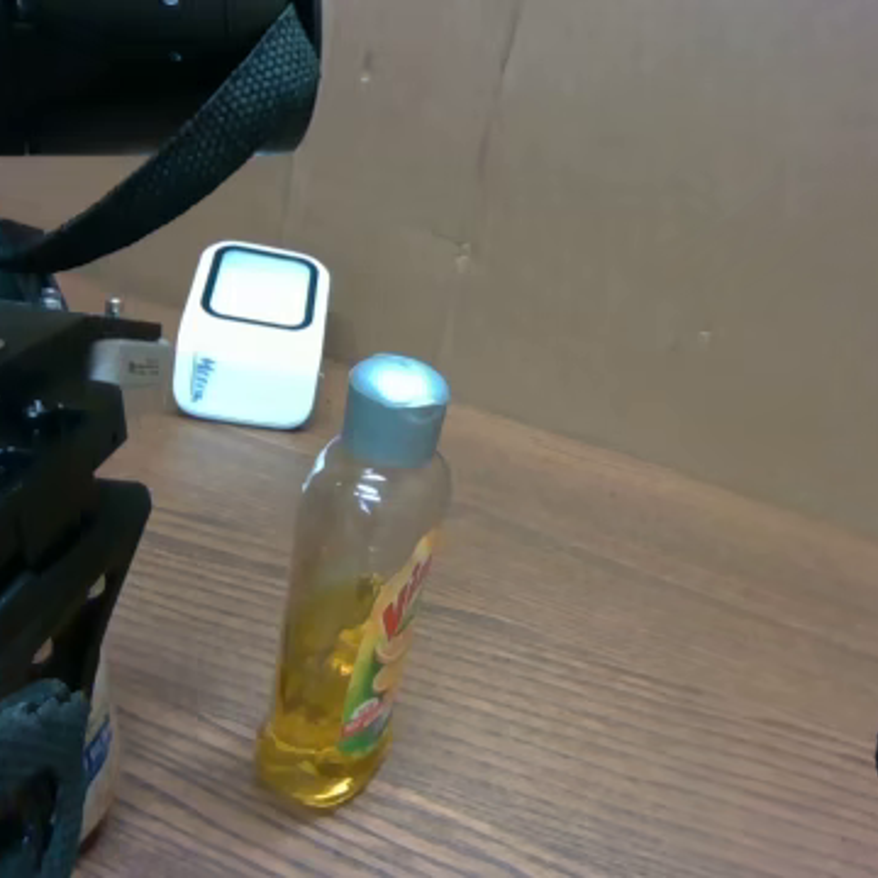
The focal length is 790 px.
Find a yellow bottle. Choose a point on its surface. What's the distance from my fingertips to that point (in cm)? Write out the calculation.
Where the fingertips would meet: at (500, 726), depth ≈ 9.5 cm
Yellow bottle: at (376, 486), depth ≈ 24.1 cm
Forward = object depth - fingertip depth = 24.1 - 9.5 = 14.6 cm
Right of the fingertips ≈ -3.8 cm
Down from the fingertips ≈ -1.9 cm
Total distance = √(forward² + right² + down²) = √(14.6² + (-3.8)² + (-1.9)²) = 15.2 cm
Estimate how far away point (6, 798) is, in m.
0.079
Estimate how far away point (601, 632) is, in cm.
42.4
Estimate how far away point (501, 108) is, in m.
0.564
